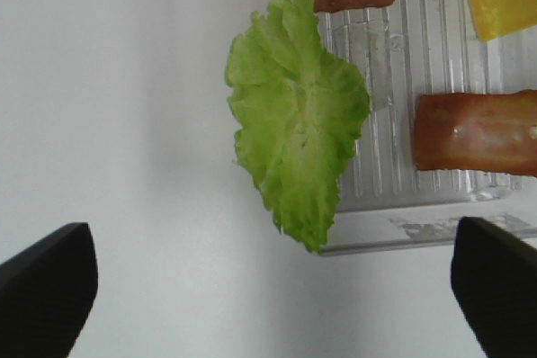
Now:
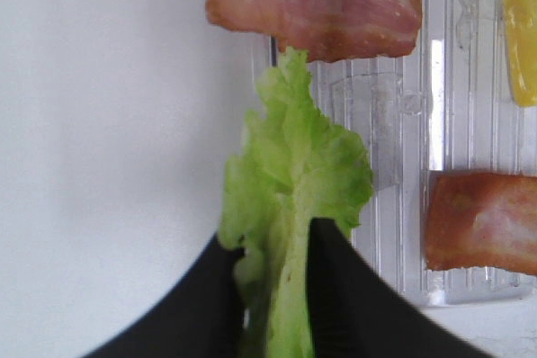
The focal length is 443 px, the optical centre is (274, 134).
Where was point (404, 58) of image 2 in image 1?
[388, 8]
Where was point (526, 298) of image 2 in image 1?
[503, 197]
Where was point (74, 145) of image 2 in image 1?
[148, 80]
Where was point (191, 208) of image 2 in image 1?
[232, 126]
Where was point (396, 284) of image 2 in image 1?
[393, 185]
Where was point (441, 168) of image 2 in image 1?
[423, 91]
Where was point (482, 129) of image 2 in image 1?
[454, 60]
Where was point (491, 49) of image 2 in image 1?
out of view
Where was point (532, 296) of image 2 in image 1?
[508, 195]
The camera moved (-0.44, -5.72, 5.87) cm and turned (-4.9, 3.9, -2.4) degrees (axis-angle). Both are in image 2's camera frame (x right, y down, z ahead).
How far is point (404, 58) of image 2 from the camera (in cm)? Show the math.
Match in image 1: (388, 8)
Lens distortion: small
Corrected for the turn = (388, 8) rotated by (4.9, -3.9, 2.4) degrees = (365, -27)
Shift in y = -27 - 58 = -85 px
Pixels from centre = -27 - 134 = -161 px
Depth = (focal length * move down - pixels from centre * move ahead) / shift = (443 * (-5.72) - (-161) * 5.87) / (-85) = (-2533.96 - (-945.07)) / (-85) = -1588.89 / (-85) = 18.7 cm
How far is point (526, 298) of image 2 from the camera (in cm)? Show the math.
Match in image 1: (503, 197)
Lens distortion: small
Corrected for the turn = (503, 197) rotated by (4.9, -3.9, 2.4) degrees = (462, 166)
Shift in y = 166 - 298 = -132 px
Pixels from centre = 166 - 134 = 32 px
Depth = (focal length * move down - pixels from centre * move ahead) / shift = (443 * (-5.72) - 32 * 5.87) / (-132) = (-2533.96 - 187.84) / (-132) = -2721.8 / (-132) = 20.6 cm
